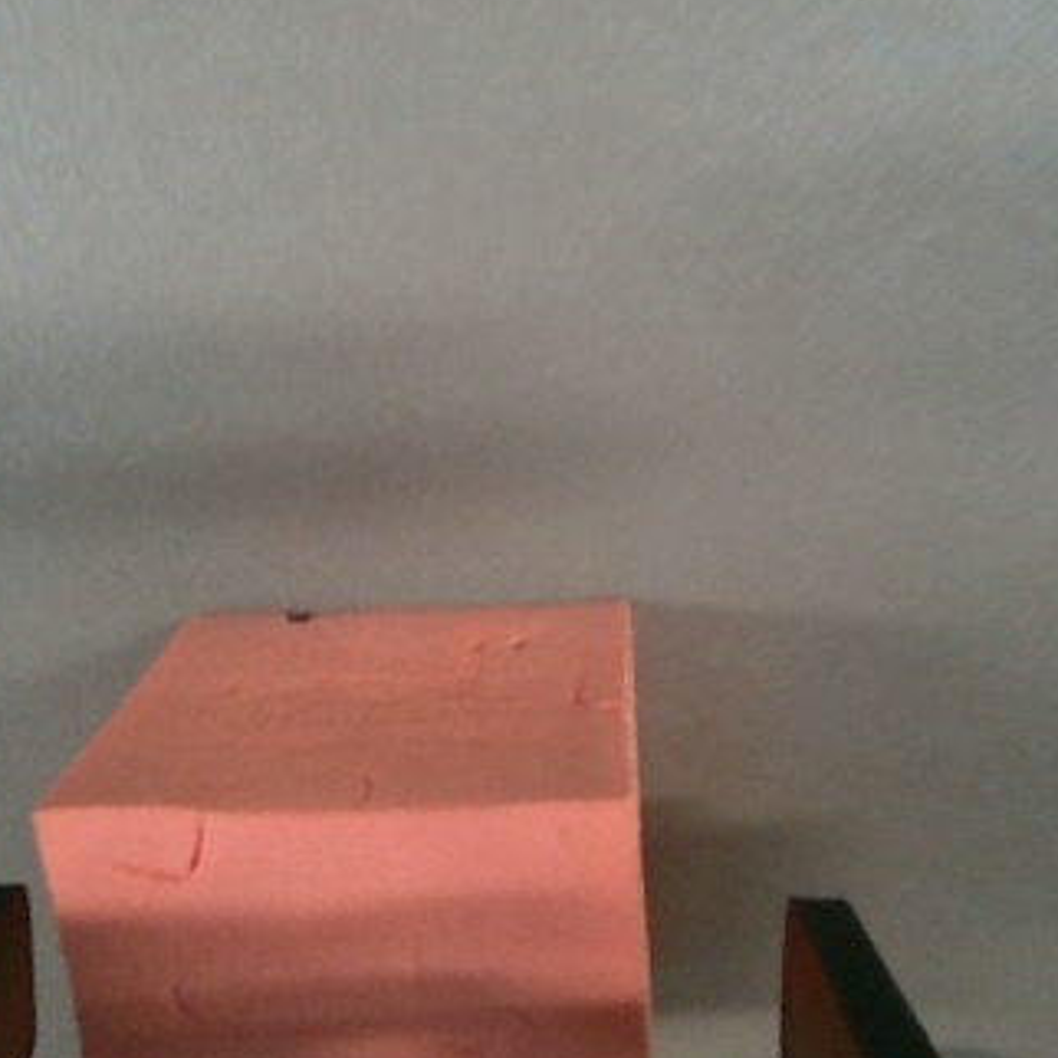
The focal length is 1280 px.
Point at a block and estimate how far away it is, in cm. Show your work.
Location: (343, 842)
Endpoints: (69, 962), (643, 924)
Apparent size = √((643 − 69)² + (962 − 924)²) = 575 px
Real size ≈ 5.7 cm
Distance from the camera = focal length × real size / apparent size = 1280 × 5.7 / 575 = 12.7 cm
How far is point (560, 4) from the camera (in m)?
0.155
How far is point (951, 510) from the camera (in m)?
0.165
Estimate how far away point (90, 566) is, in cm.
17.7
